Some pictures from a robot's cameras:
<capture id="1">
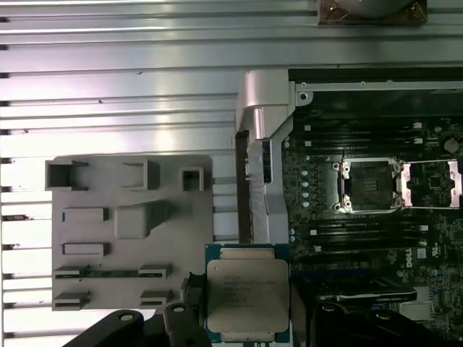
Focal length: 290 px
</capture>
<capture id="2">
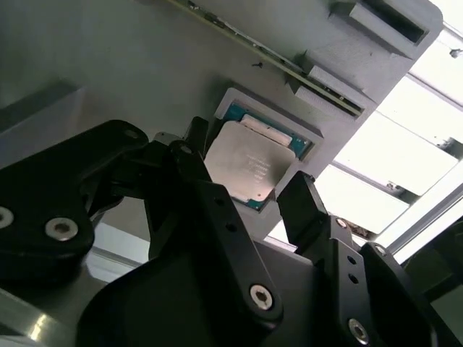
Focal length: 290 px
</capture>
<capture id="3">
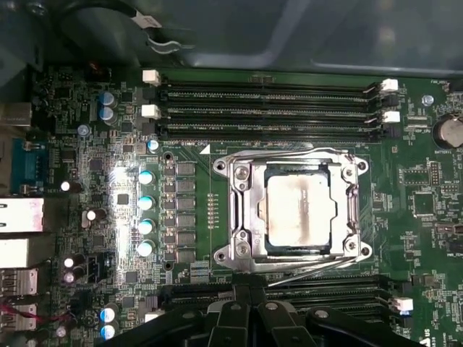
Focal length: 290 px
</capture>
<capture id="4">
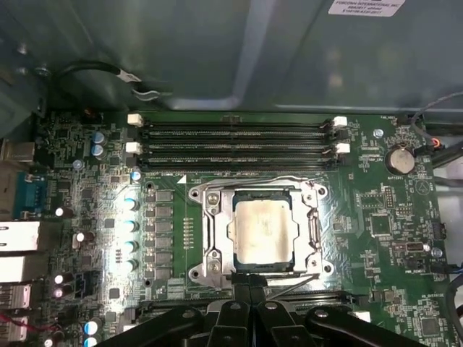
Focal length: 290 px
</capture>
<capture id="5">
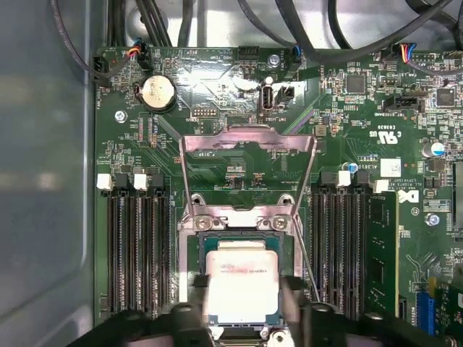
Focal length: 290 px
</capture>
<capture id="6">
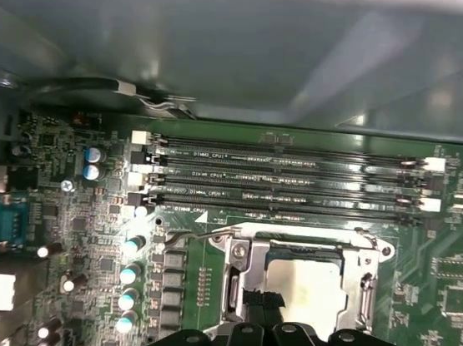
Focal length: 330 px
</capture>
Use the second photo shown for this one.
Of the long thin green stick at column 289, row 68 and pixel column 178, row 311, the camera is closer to pixel column 178, row 311.
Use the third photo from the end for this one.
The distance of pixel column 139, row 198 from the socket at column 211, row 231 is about 5.7 cm.
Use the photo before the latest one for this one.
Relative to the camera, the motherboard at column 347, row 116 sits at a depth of 18.0 cm.
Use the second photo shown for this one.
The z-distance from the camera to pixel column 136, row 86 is 15.2 cm.
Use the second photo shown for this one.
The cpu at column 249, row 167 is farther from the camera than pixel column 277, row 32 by 2.2 cm.
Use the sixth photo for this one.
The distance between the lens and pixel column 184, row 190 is 17.9 cm.
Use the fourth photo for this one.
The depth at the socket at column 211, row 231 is 20.0 cm.
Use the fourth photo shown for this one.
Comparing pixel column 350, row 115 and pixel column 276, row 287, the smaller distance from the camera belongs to pixel column 276, row 287.
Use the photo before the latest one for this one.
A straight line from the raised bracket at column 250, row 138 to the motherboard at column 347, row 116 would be 6.3 cm long.
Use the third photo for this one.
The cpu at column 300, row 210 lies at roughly 17.8 cm from the camera.
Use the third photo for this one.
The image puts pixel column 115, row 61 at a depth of 17.5 cm.
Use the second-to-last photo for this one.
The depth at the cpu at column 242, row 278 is 16.8 cm.
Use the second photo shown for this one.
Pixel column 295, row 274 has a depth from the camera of 8.5 cm.
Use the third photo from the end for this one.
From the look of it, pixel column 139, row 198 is 20.3 cm from the camera.
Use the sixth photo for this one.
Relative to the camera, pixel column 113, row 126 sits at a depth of 18.1 cm.
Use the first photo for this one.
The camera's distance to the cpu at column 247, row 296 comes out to 14.9 cm.
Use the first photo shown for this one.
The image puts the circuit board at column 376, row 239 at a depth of 38.5 cm.
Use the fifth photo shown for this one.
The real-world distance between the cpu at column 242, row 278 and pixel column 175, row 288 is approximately 4.2 cm.
